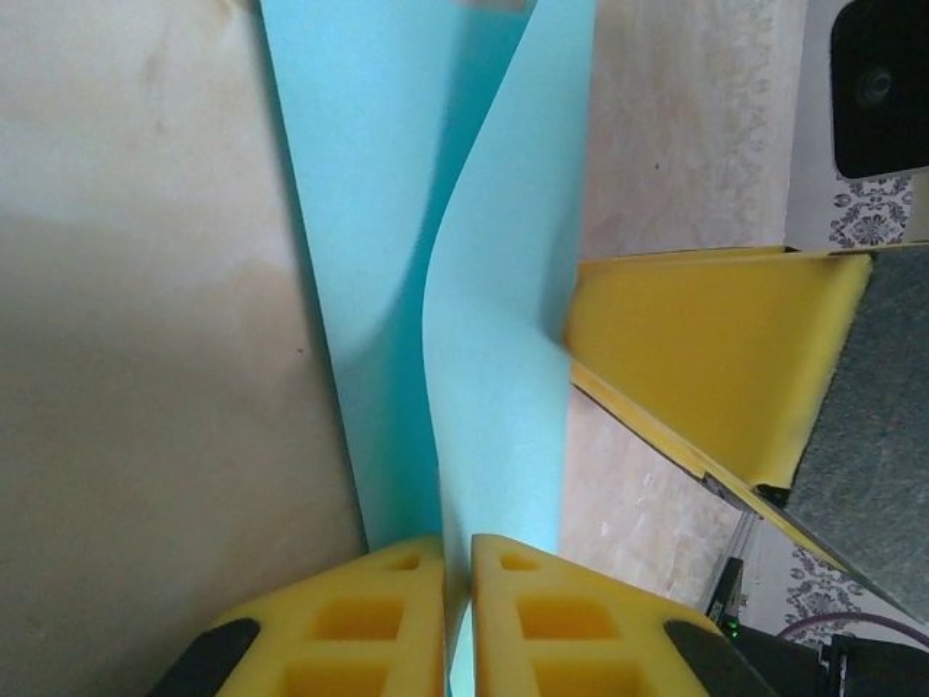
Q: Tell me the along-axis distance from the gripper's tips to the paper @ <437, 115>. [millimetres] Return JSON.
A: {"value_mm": 24}
